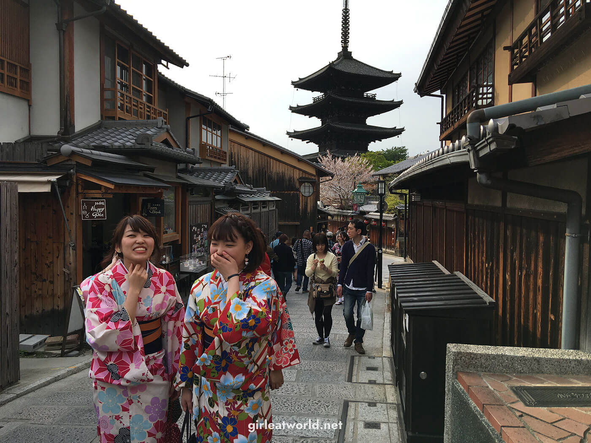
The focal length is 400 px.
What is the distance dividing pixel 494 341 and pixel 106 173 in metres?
7.01

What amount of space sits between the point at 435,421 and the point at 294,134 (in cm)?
4383

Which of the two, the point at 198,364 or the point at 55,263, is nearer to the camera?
the point at 198,364

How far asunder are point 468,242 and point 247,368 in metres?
4.75

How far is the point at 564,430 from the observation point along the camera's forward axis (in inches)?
82.7

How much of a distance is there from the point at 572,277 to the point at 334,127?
39.9 m

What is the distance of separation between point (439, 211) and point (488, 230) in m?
3.44

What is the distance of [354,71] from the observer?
39156mm

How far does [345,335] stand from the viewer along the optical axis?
740cm

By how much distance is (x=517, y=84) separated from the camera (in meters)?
5.99

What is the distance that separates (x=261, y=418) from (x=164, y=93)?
13.4 metres

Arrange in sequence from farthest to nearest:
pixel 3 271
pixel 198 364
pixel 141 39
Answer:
pixel 141 39 > pixel 3 271 > pixel 198 364

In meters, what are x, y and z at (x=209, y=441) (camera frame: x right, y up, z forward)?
(-0.55, -1.40, 2.58)

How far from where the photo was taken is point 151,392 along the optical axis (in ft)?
9.01

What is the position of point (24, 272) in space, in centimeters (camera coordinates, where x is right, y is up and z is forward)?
(-494, -93, 736)

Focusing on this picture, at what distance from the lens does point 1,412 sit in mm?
4262

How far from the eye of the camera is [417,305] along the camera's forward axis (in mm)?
3732

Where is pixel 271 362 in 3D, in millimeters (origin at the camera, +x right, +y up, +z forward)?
(-161, -936, 2686)

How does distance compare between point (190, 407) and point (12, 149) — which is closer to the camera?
point (190, 407)

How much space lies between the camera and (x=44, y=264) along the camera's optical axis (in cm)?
730

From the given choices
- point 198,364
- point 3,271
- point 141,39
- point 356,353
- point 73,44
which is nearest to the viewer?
point 198,364

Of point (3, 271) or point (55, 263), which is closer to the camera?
point (3, 271)

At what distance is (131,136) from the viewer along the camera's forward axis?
8.66 m
